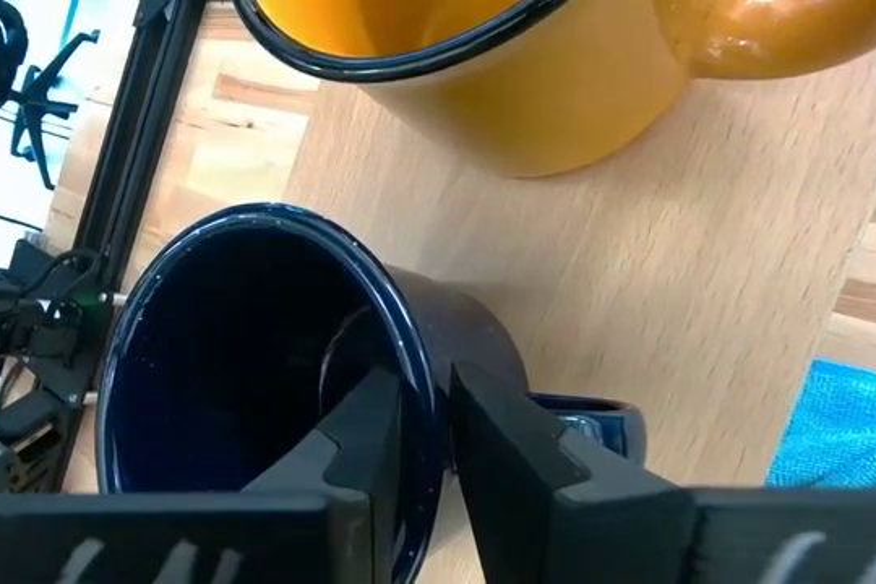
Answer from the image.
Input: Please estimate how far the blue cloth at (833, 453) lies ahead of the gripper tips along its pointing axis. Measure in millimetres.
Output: Approx. 92 mm.
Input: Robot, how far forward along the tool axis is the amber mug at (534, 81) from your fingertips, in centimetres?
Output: Approx. 2.4 cm.
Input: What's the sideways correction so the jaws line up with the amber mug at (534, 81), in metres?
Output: Right 0.022 m.
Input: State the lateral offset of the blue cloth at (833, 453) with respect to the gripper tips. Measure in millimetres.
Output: Right 186 mm.
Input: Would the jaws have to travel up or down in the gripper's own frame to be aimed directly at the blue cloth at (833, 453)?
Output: Down.
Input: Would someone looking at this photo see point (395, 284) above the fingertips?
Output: Yes.
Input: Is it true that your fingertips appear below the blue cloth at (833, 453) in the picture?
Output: No.
